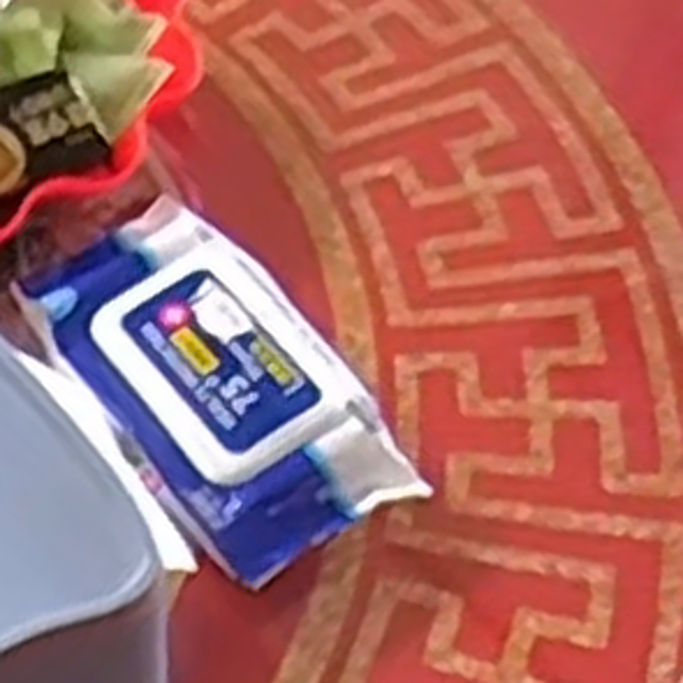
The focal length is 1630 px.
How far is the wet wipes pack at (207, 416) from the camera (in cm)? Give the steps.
Endpoints: (106, 236), (336, 538)
Actual size ≈ 14.7 cm
Size in the image = √((336 − 106)² + (538 − 236)²) = 380 px
Depth = focal length × actual size / size in the image = 1630 × 14.7 / 380 = 63.1 cm
